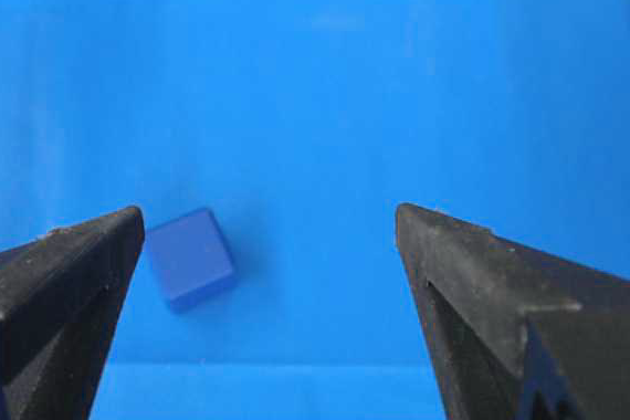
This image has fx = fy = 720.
> How wide does the hand have to open to take the blue block located at (191, 261), in centimetres? Round it.
4
